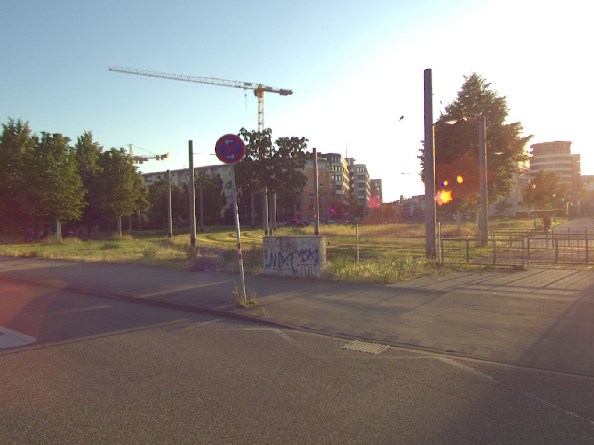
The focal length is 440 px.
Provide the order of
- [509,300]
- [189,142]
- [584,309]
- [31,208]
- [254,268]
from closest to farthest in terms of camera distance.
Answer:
1. [584,309]
2. [509,300]
3. [254,268]
4. [189,142]
5. [31,208]

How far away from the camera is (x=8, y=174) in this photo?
36.6m

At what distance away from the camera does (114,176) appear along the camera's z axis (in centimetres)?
3822

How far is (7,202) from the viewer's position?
3479 centimetres

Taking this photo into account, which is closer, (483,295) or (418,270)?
(483,295)

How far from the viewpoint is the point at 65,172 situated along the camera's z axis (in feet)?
99.0

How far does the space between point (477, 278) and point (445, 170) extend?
64.3ft

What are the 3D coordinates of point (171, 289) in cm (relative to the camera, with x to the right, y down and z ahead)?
(-280, 145, 950)

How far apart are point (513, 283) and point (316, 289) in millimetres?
4004

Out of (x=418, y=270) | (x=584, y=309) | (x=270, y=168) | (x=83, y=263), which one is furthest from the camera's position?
(x=83, y=263)

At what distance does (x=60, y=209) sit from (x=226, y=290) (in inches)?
1071

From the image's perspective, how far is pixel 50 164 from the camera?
2943 centimetres

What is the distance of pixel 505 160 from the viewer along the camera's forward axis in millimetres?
30046

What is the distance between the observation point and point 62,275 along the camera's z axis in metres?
12.4

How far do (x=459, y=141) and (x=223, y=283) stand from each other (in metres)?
23.6

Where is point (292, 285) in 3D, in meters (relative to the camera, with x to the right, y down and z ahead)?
(-0.11, 1.37, 9.72)

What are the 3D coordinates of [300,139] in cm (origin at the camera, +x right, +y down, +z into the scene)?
(9, -247, 1350)

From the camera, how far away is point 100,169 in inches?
1538

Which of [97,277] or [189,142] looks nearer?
[97,277]

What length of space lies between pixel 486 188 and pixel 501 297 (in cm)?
2171

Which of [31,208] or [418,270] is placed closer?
[418,270]

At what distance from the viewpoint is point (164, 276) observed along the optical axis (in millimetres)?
11806

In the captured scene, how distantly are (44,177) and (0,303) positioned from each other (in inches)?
1007
